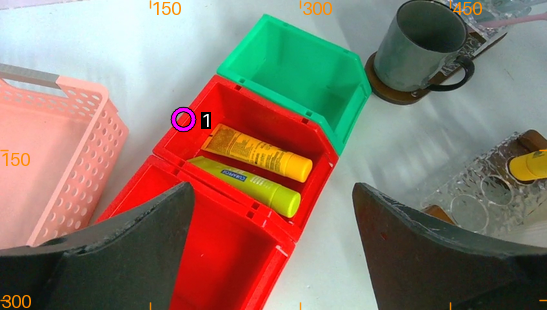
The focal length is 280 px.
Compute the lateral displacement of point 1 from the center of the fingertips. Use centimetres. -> 10.0 cm to the left
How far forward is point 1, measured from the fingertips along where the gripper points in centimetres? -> about 14.9 cm
